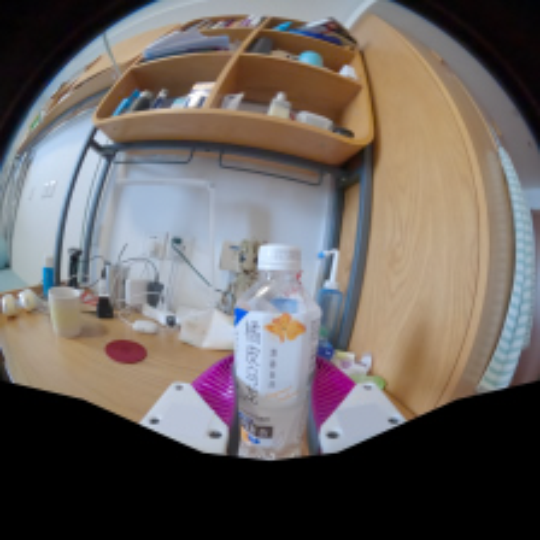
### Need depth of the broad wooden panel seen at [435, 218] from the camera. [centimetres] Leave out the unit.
26.1

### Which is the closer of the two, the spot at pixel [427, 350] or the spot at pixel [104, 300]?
spot at pixel [427, 350]

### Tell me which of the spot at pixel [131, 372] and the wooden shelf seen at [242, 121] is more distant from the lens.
wooden shelf seen at [242, 121]

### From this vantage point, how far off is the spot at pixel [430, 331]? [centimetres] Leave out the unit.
24.5

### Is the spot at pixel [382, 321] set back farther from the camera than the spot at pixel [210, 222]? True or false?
false

